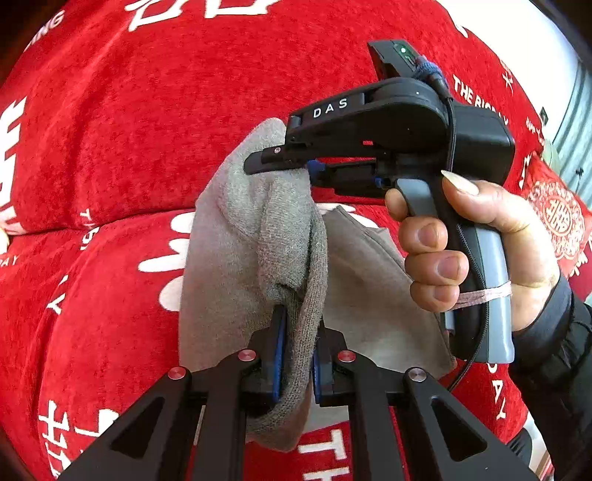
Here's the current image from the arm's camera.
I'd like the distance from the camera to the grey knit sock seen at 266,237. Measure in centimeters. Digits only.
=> 12.5
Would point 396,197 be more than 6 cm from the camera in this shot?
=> Yes.
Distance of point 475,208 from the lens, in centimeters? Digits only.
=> 7.8
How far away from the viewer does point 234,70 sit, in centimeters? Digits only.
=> 20.2
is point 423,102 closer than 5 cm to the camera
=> No.
